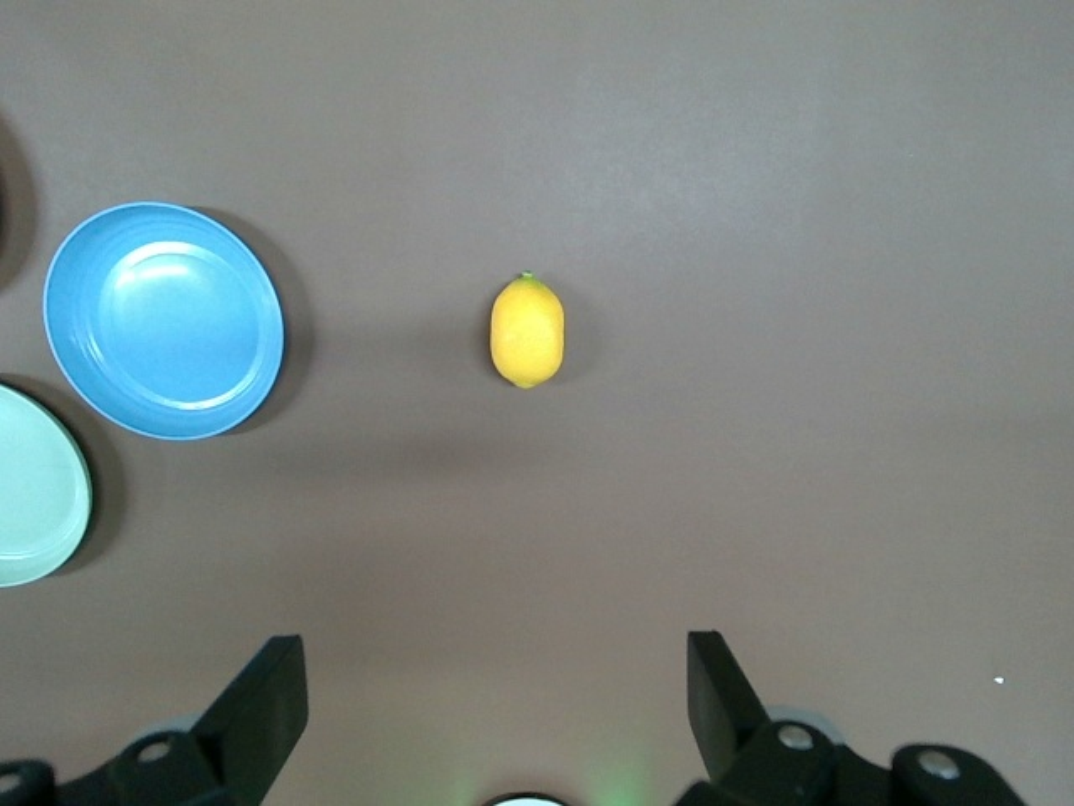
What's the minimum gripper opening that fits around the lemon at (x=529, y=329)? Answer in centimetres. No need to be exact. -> I'd say 6 centimetres.
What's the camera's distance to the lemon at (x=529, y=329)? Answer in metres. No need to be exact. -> The camera is 0.52 metres from the lemon at (x=529, y=329).
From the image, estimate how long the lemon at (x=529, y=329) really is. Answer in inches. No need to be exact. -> Somewhere around 4 inches.
